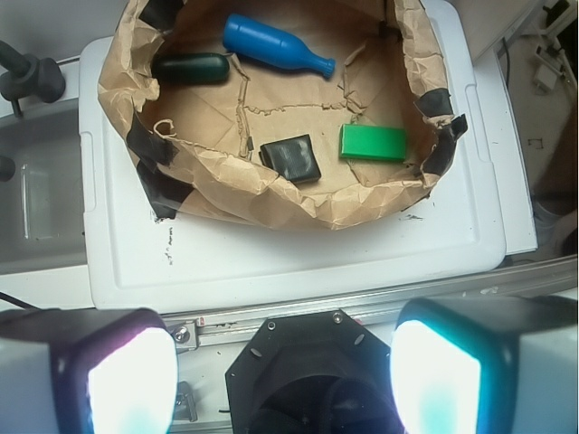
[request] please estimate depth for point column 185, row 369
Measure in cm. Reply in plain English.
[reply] Point column 185, row 369 has a depth from the camera of 28.4 cm.
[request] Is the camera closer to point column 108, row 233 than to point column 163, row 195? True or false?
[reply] False
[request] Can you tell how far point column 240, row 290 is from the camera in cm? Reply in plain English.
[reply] The distance from the camera to point column 240, row 290 comes out to 29.0 cm.
